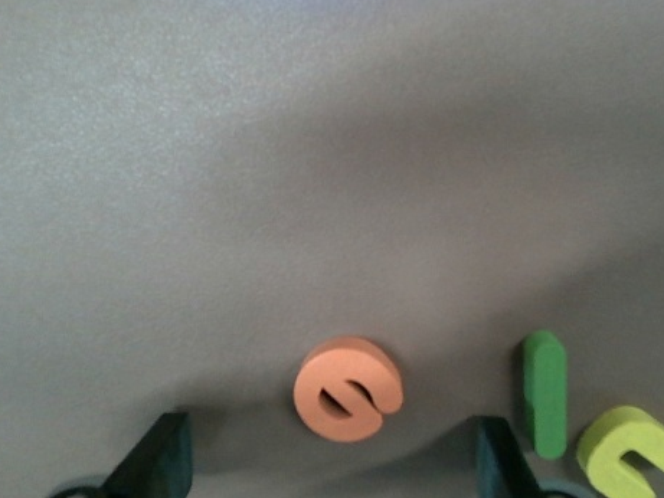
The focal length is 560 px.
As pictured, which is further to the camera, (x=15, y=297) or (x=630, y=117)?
(x=15, y=297)

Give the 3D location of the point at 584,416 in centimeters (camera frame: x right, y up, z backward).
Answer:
(6.7, -4.4, -14.3)

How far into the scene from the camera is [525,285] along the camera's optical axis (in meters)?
0.136

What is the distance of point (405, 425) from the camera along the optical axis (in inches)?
5.86

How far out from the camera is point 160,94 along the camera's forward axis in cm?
13.4

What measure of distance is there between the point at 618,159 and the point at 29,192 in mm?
144

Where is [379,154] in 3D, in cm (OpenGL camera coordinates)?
(1.1, 2.3, -13.2)

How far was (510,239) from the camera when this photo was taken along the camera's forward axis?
0.134 metres

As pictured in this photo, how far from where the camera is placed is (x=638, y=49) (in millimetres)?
120

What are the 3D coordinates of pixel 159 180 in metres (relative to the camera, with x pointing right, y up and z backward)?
(-0.042, 0.017, -0.139)

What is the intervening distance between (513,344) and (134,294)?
98 millimetres

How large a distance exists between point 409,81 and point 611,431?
0.326ft

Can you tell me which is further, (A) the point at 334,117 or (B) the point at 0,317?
(B) the point at 0,317

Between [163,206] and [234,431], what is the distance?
0.063 metres

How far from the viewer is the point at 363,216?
5.36 inches

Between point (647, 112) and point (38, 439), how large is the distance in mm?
179

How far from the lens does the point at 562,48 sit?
12.2cm

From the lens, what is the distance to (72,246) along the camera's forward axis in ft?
0.477

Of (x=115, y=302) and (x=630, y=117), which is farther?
(x=115, y=302)

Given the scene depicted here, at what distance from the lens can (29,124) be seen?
5.46 inches

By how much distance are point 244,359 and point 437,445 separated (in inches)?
2.22
